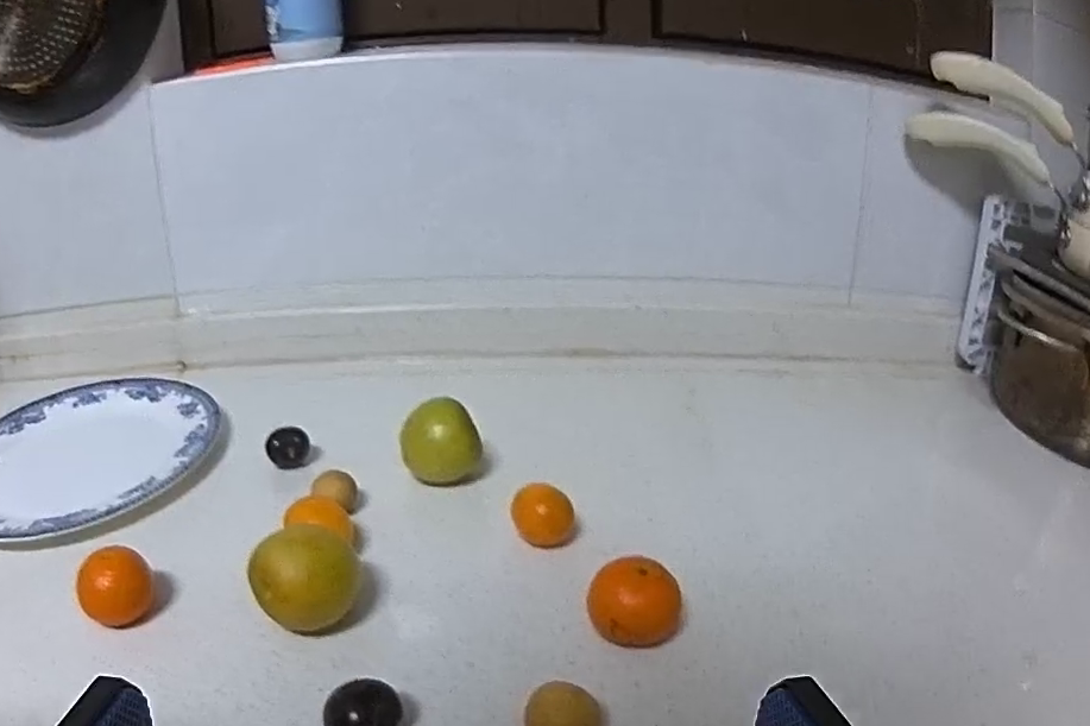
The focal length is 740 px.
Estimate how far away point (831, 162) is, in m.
0.515
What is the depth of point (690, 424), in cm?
49.0
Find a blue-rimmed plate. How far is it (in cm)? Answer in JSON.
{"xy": [76, 458], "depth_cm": 48.2}
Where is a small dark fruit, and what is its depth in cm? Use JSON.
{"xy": [367, 711], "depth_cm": 26.3}
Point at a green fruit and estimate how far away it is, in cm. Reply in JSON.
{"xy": [440, 442], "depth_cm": 41.4}
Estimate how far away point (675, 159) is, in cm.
52.7
